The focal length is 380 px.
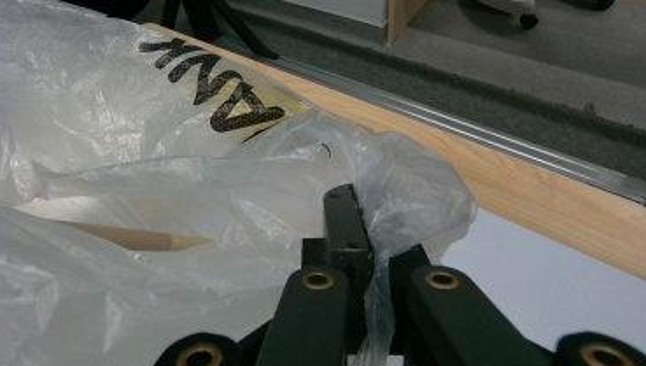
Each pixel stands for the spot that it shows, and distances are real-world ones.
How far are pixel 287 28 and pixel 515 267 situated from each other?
155.9cm

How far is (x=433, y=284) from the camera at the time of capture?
0.067m

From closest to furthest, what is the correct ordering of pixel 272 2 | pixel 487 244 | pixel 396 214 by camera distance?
pixel 396 214, pixel 487 244, pixel 272 2

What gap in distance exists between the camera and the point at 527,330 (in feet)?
0.997

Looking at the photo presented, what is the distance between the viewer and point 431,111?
4.209ft

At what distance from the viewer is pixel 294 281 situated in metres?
0.069

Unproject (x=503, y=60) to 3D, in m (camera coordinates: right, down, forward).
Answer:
(0.670, -0.456, 1.415)

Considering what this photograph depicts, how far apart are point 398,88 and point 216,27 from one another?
2.694ft

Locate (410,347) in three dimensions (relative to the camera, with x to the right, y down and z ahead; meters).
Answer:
(0.016, 0.031, 0.071)

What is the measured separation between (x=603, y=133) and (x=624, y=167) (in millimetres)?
131

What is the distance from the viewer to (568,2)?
1596mm

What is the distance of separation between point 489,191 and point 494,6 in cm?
143.6

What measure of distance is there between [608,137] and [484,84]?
0.410m

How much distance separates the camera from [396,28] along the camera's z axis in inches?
59.88

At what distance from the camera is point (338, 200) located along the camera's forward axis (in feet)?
0.352

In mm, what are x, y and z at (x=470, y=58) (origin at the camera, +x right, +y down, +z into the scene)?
(554, -469, 1437)

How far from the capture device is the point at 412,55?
4.865 feet

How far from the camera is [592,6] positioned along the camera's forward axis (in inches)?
61.88

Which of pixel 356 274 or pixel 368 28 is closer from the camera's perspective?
pixel 356 274

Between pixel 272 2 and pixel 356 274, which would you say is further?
pixel 272 2

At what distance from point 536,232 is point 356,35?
4.519 feet

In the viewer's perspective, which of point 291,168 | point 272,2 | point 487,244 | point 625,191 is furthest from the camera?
point 272,2

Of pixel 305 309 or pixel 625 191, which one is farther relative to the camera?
pixel 625 191
